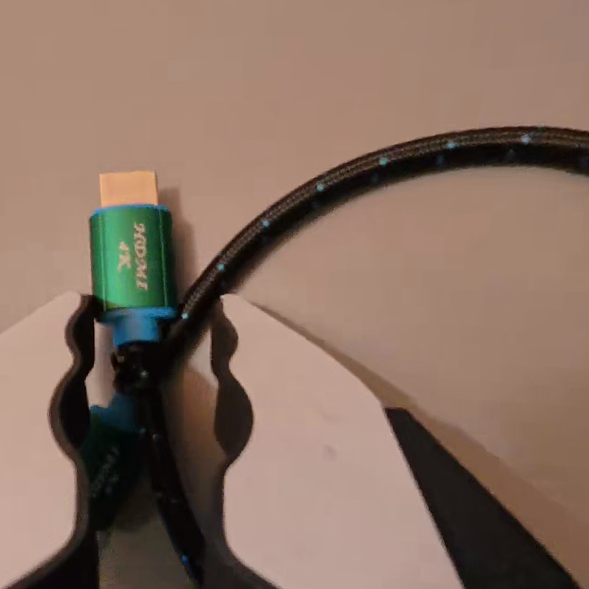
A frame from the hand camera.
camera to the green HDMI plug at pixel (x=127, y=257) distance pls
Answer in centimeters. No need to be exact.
about 13 cm

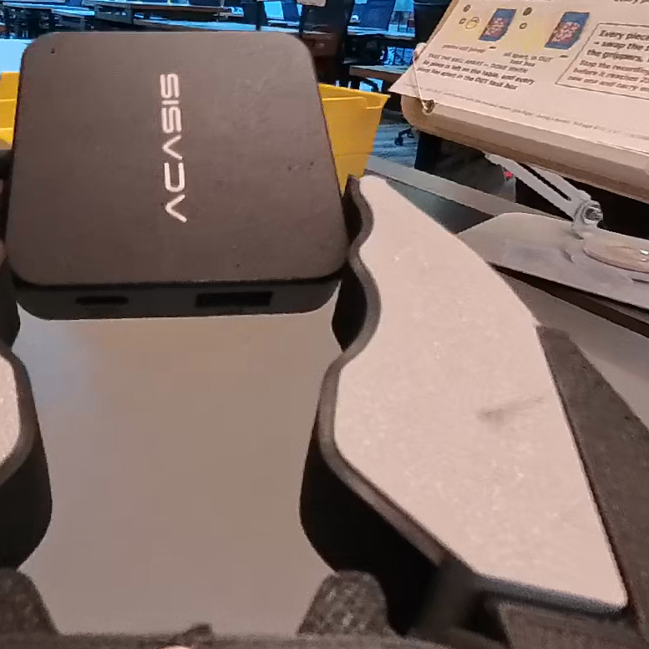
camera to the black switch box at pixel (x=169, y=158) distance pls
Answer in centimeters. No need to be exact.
about 12 cm

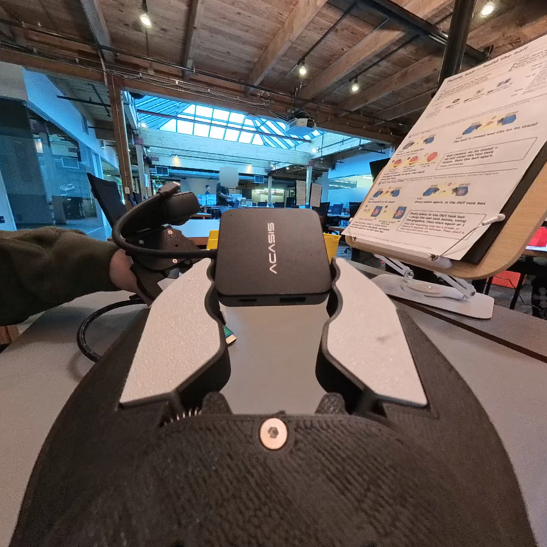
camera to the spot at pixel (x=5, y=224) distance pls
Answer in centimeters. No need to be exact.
about 385 cm

